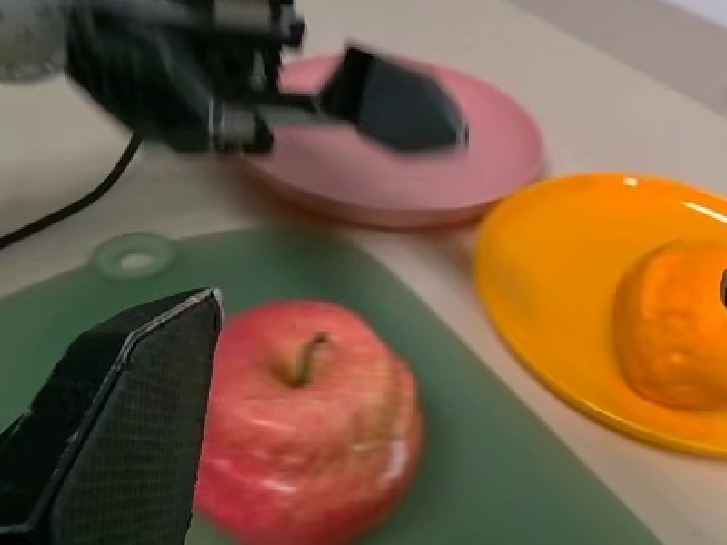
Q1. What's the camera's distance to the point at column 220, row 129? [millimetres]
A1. About 246 millimetres from the camera.

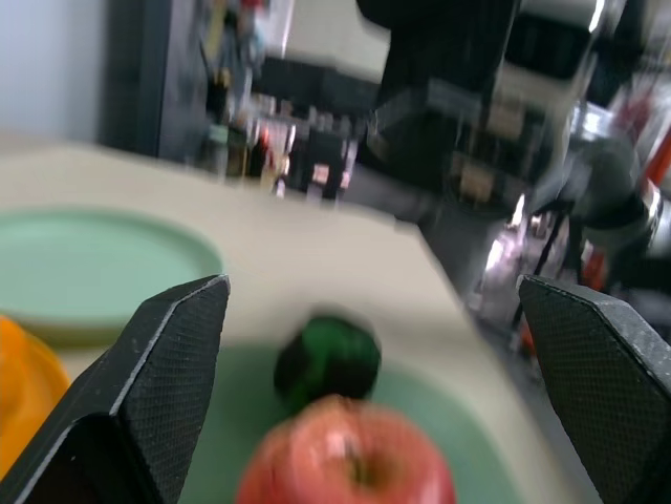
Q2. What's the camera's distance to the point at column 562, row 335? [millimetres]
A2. About 82 millimetres from the camera.

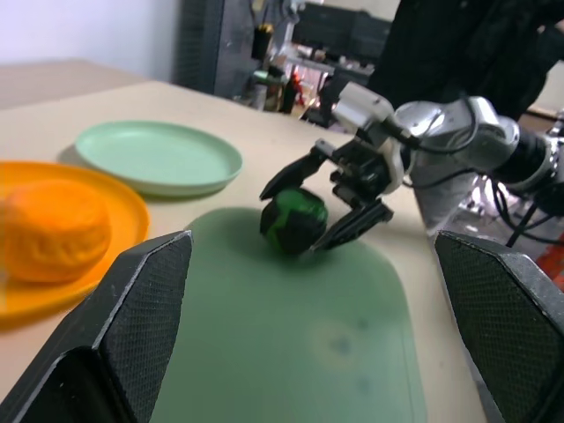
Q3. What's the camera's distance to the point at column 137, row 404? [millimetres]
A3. About 65 millimetres from the camera.

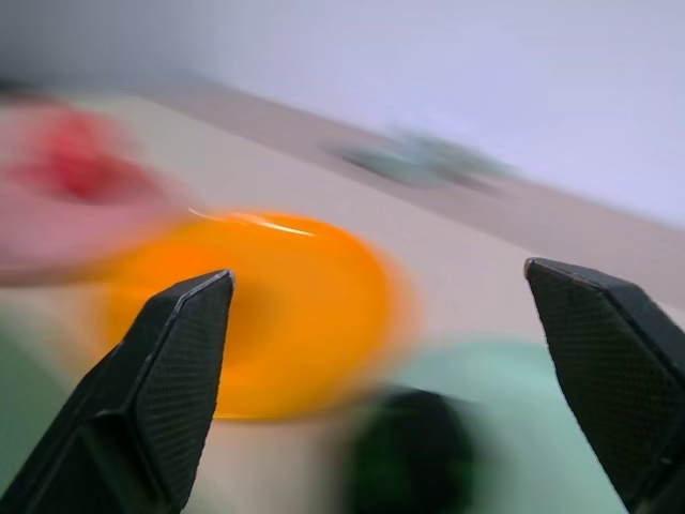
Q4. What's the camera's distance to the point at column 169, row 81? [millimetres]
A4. About 858 millimetres from the camera.

